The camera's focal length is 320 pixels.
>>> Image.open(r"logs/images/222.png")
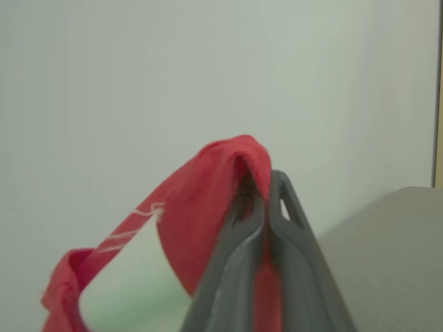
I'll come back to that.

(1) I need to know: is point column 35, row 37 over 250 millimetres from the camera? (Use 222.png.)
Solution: yes
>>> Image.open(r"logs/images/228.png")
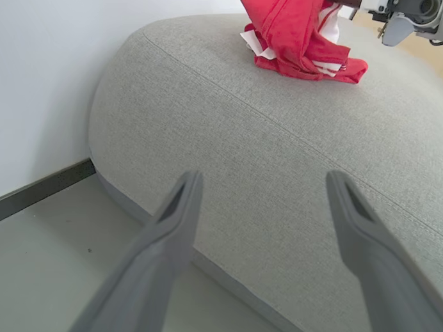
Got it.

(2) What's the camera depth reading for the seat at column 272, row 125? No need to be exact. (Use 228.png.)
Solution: 353 millimetres
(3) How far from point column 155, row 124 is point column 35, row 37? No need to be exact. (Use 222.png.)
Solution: 210 millimetres
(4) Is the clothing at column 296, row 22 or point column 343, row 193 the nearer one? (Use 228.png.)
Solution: point column 343, row 193
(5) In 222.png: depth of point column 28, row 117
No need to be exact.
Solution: 448 millimetres
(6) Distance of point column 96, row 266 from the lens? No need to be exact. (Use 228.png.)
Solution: 522 millimetres
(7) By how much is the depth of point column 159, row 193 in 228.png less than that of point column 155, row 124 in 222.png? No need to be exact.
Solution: 120 millimetres
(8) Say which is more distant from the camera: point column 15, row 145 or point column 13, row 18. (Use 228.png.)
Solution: point column 15, row 145
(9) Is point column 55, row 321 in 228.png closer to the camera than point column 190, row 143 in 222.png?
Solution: yes
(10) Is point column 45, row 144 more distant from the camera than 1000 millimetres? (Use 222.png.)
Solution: no
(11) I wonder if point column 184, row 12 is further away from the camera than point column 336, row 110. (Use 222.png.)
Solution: no
